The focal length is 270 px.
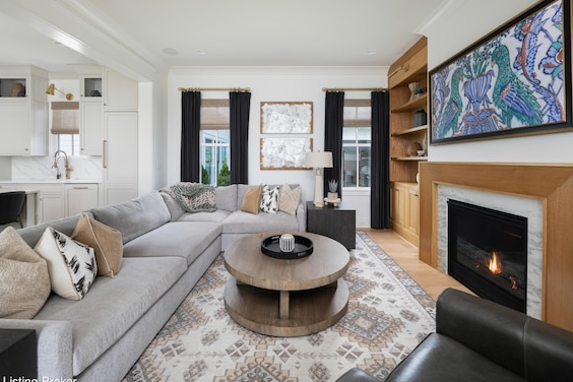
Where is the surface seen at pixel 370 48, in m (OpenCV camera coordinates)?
(1.18, -2.02, 3.69)

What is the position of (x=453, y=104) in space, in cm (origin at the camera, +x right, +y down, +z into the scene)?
(162, -85, 255)

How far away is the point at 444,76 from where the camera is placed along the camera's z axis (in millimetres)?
2687

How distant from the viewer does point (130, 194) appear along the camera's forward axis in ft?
14.1

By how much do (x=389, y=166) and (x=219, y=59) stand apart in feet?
10.7

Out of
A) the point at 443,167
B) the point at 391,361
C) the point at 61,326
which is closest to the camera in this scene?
the point at 61,326

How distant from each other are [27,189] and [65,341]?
174 inches

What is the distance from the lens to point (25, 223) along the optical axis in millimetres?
3886

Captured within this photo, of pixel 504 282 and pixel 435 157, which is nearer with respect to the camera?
pixel 504 282

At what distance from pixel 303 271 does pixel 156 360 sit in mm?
1015

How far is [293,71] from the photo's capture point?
4475 mm

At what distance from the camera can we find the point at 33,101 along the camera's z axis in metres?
4.41

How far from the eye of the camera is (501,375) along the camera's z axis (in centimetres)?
96

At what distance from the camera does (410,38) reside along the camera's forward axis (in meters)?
3.39

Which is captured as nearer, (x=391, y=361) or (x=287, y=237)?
(x=391, y=361)

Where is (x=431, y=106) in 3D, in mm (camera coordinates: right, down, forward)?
(1646, -967, 2985)

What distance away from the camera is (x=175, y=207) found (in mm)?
3656

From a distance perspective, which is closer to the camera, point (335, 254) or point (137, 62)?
point (335, 254)

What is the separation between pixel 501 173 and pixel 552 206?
452 millimetres

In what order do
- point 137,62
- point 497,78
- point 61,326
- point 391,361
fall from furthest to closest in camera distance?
point 137,62 > point 497,78 > point 391,361 > point 61,326

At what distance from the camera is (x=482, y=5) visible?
7.34 feet

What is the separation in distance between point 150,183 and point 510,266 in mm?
4488

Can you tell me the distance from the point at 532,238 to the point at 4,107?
707 centimetres
